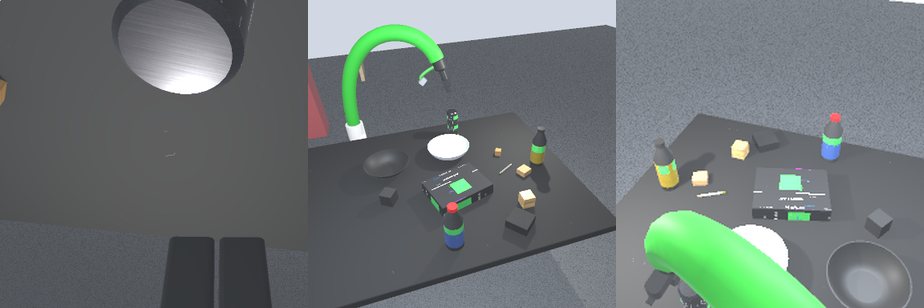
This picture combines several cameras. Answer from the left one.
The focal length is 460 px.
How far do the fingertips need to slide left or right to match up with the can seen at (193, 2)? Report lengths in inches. 0.3 to the left
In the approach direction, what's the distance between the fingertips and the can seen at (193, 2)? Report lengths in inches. 3.2
